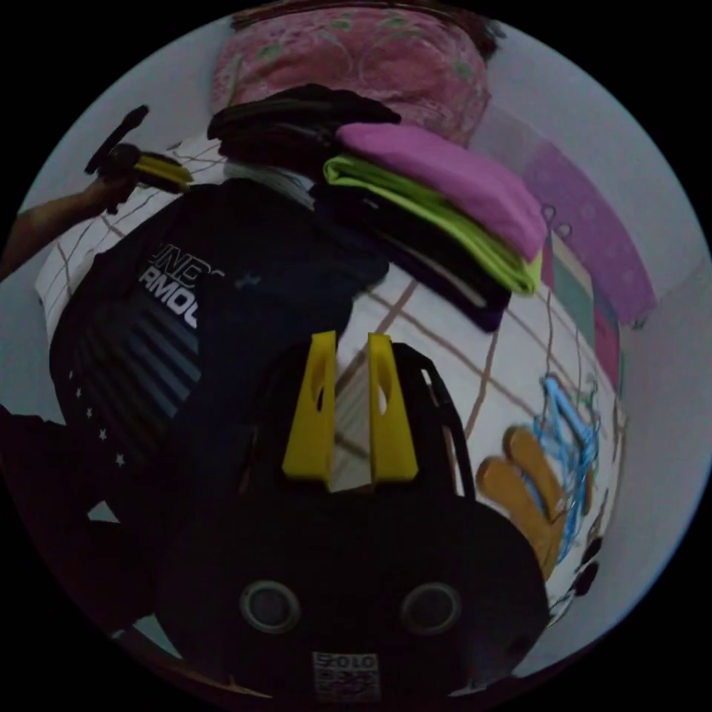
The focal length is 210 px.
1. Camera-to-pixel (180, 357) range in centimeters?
29 cm
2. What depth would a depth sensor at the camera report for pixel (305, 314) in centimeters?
36 cm
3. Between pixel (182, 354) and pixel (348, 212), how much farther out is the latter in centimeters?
9 cm
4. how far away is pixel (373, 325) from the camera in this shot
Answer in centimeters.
39 cm
